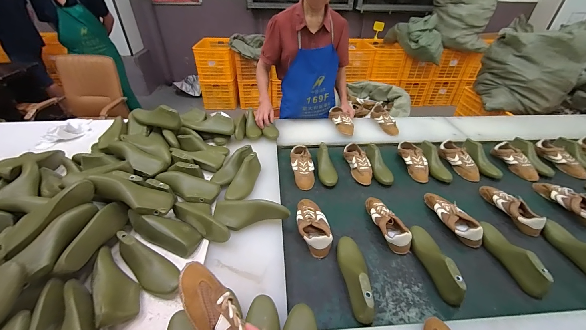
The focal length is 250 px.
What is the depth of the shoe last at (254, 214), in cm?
83.5
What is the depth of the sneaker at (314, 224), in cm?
87.6
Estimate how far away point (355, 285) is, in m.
0.69
